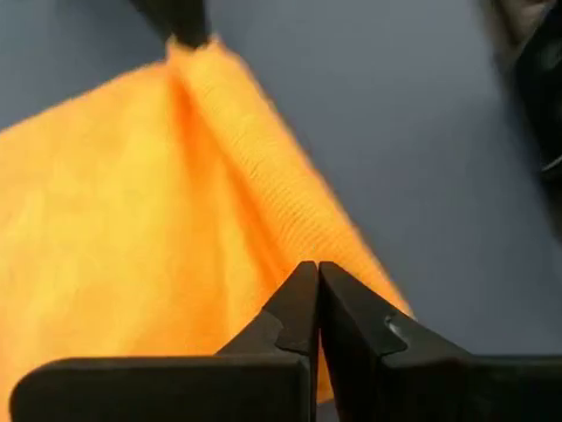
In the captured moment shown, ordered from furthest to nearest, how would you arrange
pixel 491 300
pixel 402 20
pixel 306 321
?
pixel 402 20 → pixel 491 300 → pixel 306 321

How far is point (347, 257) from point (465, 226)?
4.5cm

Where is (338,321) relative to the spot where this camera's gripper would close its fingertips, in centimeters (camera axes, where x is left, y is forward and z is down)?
(-0.2, -3.0, 0.3)

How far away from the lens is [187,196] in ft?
0.450

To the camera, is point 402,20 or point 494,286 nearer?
point 494,286

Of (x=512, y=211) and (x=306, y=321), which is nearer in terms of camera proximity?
(x=306, y=321)

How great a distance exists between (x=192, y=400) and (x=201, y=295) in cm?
9.0

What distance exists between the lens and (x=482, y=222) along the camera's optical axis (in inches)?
4.92

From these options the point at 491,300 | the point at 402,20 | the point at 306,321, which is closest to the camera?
the point at 306,321

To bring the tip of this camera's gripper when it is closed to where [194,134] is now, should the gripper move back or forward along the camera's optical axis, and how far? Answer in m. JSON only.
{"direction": "forward", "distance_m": 0.040}

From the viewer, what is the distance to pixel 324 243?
0.113m

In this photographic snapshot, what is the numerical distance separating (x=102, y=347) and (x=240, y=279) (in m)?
0.050

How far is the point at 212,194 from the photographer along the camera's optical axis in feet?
0.451

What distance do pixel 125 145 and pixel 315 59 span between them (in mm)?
87

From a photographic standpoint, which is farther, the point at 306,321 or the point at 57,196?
the point at 57,196

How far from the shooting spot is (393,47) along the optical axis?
0.530 ft

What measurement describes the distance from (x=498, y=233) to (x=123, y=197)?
13.1 centimetres

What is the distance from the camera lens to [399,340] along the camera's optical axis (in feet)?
0.204

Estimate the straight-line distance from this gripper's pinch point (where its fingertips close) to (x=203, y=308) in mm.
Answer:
40

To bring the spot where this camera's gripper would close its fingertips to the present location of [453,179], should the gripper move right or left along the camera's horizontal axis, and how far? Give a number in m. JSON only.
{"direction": "right", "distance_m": 0.050}

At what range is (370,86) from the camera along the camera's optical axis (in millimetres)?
154

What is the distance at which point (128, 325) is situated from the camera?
12.3 centimetres

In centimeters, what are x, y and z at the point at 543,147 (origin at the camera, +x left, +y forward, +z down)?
(-8.3, 11.9, -2.0)

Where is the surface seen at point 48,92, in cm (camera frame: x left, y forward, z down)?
(10.8, 17.6, -5.5)

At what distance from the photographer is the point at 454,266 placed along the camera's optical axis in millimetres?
120

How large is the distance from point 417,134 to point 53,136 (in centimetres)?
14.7

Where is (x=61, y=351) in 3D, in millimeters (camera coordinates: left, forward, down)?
(73, 124, 46)
